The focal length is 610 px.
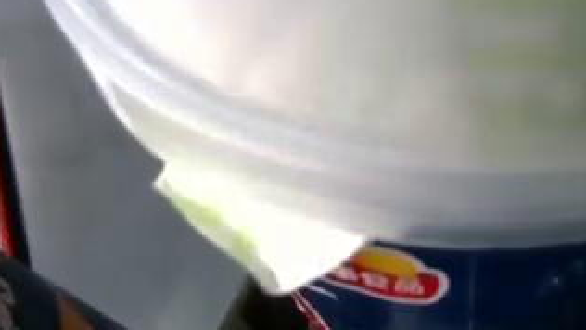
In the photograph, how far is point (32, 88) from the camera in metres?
0.375

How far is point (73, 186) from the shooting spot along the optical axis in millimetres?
326

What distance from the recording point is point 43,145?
13.66 inches

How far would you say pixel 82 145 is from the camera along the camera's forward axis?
34.1 centimetres

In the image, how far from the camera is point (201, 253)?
28.6cm

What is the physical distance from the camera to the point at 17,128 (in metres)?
0.359

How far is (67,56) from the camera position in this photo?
0.384 metres

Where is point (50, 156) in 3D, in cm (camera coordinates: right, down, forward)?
(-12.1, -0.4, 34.1)

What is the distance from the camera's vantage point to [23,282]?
0.168 meters

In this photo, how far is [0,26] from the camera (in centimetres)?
41.4
